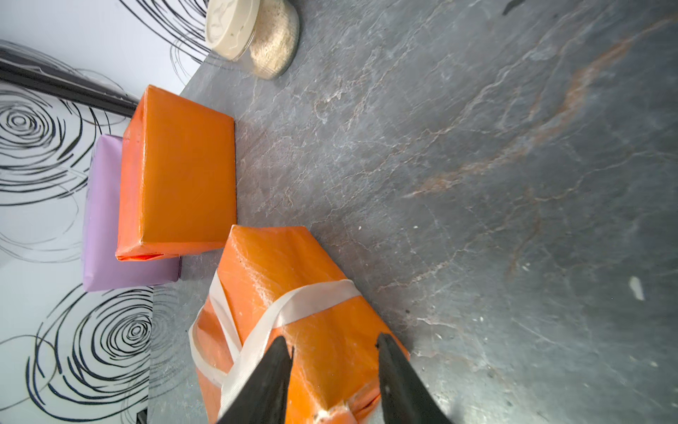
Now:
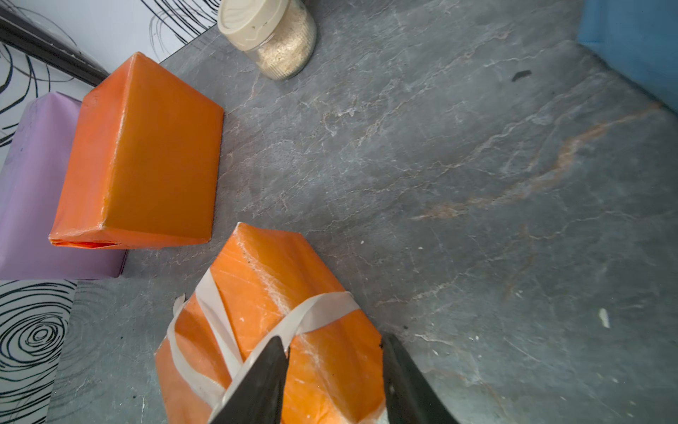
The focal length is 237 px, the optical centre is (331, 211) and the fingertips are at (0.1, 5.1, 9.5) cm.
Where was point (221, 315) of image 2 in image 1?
[227, 311]
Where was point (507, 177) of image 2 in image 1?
[505, 133]
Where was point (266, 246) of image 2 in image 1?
[256, 244]
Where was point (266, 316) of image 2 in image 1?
[255, 310]
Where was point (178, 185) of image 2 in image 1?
[200, 197]
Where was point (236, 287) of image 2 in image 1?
[234, 285]
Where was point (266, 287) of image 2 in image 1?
[253, 284]
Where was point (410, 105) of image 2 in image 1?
[393, 73]
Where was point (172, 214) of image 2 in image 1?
[199, 223]
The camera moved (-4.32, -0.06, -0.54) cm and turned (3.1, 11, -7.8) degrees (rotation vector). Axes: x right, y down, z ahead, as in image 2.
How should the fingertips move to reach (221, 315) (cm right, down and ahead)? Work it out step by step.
Match in image 1: (227, 311)
Lens distortion: small
Corrected for the turn = (227, 311) rotated by (-3.1, -11, 7.8) degrees = (147, 319)
Shift in x = 147 - 221 = -74 px
Pixels from centre = 147 - 331 = -184 px
Depth = (focal length · move right - pixels from centre · move ahead) / shift = (237 · (-4.32) - (-184) · (-0.54)) / (-74) = (-1023.84 - 99.36) / (-74) = -1123.2 / (-74) = 15.2 cm
Right of the camera ≈ -7.0 cm
Down from the camera ≈ 6.2 cm
From the fingertips = (right, down, depth) - fingertips = (-7.0, 6.2, 15.2) - (0.1, 5.1, 9.5) = (-7.1, 1.1, 5.7) cm
Between the fingers? no
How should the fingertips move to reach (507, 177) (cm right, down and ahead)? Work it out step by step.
Match in image 1: (505, 133)
Lens distortion: small
Corrected for the turn = (505, 133) rotated by (-3.1, -11, 7.8) degrees = (448, 173)
Shift in x = 448 - 507 = -59 px
Pixels from centre = 448 - 331 = 117 px
Depth = (focal length · move right - pixels from centre · move ahead) / shift = (237 · (-4.32) - 117 · (-0.54)) / (-59) = (-1023.84 - (-63.18)) / (-59) = -960.66 / (-59) = 16.3 cm
Right of the camera ≈ 12.2 cm
Down from the camera ≈ -2.1 cm
From the fingertips = (right, down, depth) - fingertips = (12.2, -2.1, 16.3) - (0.1, 5.1, 9.5) = (12.1, -7.2, 6.8) cm
Between the fingers? no
